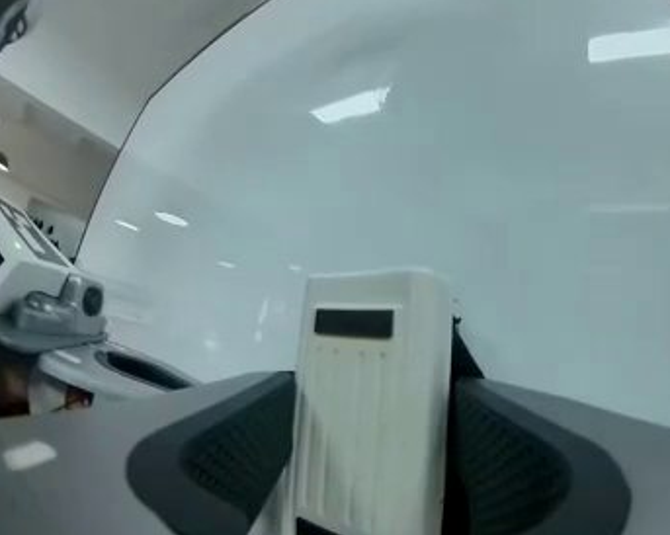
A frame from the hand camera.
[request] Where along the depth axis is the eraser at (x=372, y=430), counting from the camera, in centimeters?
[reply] In camera coordinates, the eraser at (x=372, y=430) has a depth of 10.2 centimeters.
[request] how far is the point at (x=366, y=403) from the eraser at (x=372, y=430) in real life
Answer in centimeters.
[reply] The eraser at (x=372, y=430) and the point at (x=366, y=403) are 1.0 centimeters apart.
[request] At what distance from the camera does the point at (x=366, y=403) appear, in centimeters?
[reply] The camera is separated from the point at (x=366, y=403) by 10.4 centimeters.
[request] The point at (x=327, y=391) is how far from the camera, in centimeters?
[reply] From the viewpoint of this photo, the point at (x=327, y=391) is 11.1 centimeters away.
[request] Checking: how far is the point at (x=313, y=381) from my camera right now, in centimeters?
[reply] The point at (x=313, y=381) sits 11.4 centimeters from the camera.
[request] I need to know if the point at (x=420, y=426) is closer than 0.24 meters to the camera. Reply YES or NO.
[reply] YES
